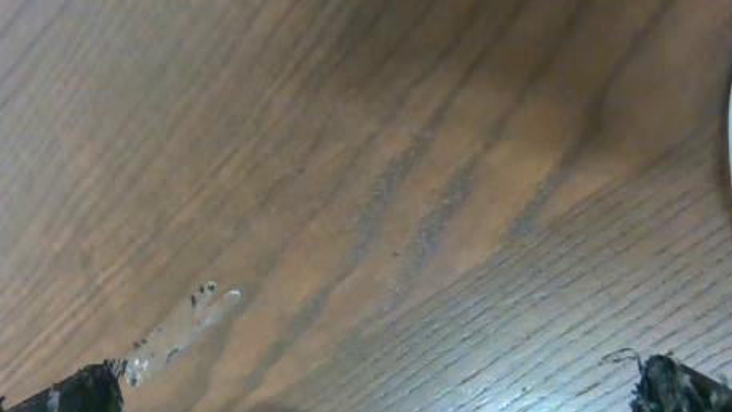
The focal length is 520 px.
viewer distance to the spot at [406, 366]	18.7 centimeters
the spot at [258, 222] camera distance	20.6 centimeters
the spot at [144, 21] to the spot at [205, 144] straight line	6.0 centimeters
